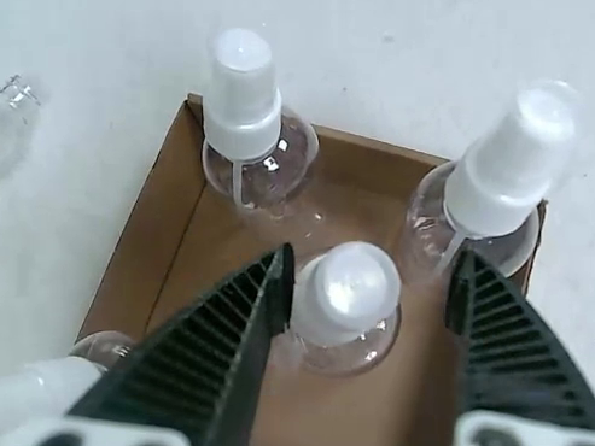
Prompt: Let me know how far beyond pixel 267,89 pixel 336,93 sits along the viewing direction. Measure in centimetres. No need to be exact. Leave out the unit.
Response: 15

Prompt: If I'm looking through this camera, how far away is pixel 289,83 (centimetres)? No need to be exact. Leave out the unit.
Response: 29

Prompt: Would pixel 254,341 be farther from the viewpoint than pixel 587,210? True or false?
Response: False.

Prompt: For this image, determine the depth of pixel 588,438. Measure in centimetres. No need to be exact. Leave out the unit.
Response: 8

